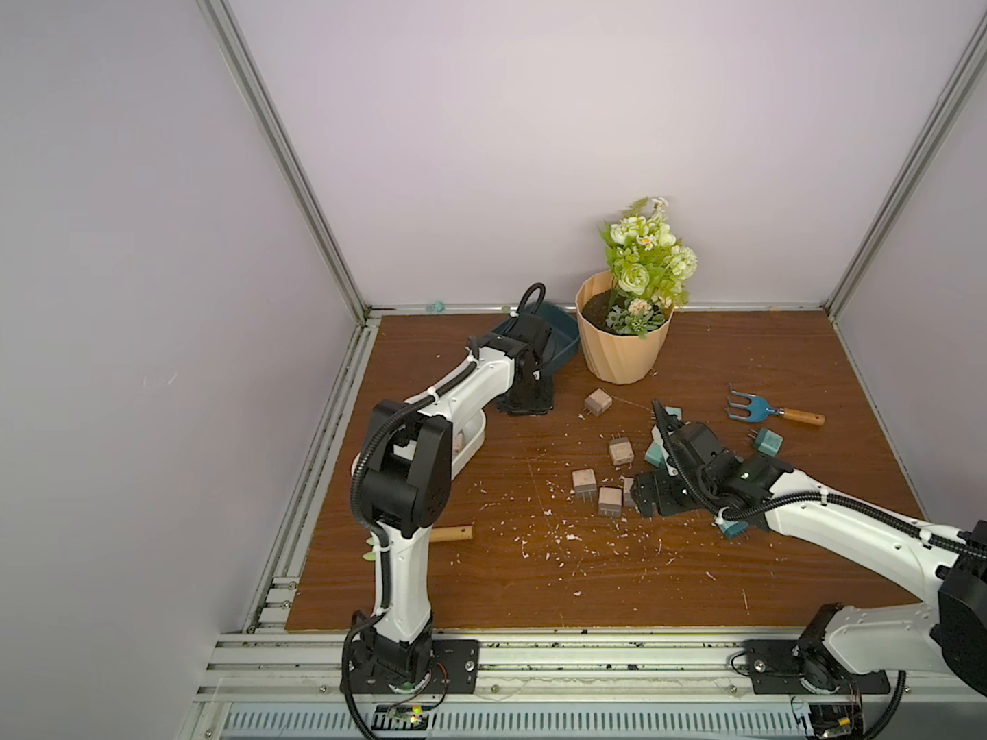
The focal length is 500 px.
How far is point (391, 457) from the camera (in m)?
0.571
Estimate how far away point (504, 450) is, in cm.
99.9
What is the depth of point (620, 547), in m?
0.867
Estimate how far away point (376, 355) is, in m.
1.164
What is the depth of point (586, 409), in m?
1.031
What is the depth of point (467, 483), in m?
0.947
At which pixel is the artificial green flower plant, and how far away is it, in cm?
(652, 268), 91.9 cm
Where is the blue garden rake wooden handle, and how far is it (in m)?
(760, 409), 1.047 m
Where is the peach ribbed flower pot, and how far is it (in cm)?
(617, 358), 99.1 cm
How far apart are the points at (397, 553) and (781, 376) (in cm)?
87.6
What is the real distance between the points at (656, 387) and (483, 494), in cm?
43.3
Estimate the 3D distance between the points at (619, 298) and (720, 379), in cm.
29.9
